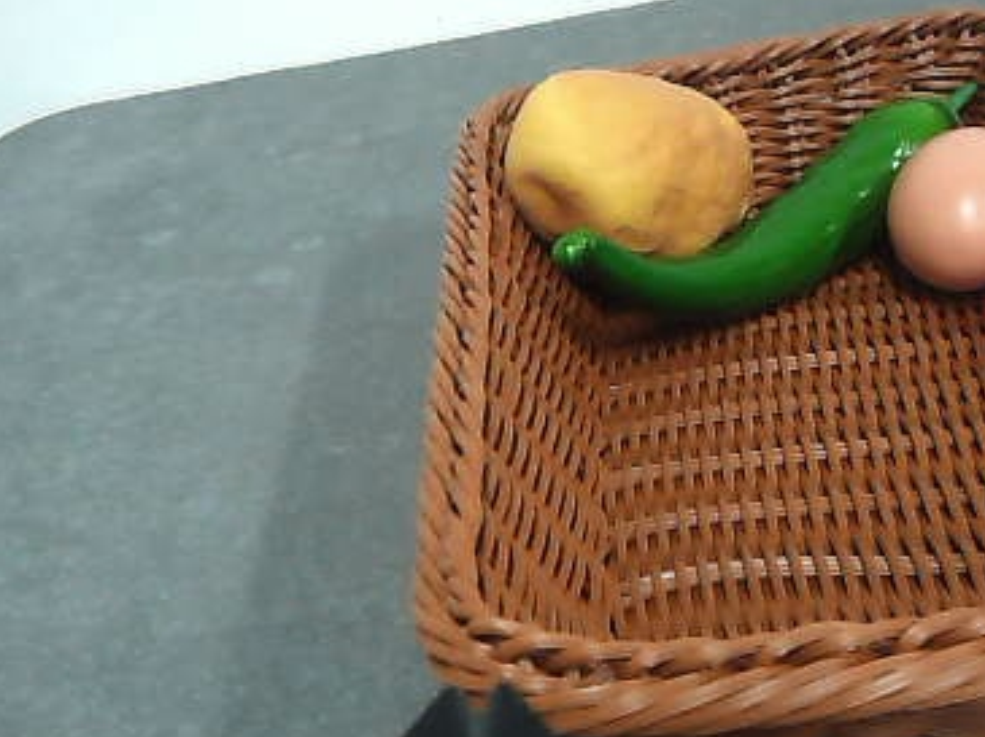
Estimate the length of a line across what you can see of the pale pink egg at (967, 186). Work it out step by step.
True size ≈ 5.0 cm
Edge pixels: (967, 128), (967, 290)
Size in the image = 290 - 128 = 162 px
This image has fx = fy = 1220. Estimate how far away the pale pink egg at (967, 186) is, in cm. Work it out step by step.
Depth = focal length * true size / size in the image = 1220 * 5.0 / 162 = 37.7 cm
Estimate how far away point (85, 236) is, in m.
0.559
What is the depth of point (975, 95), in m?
0.406
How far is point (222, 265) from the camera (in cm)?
50.2
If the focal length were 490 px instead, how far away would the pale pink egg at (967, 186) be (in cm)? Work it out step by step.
Depth = focal length * true size / size in the image = 490 * 5.0 / 162 = 15.1 cm
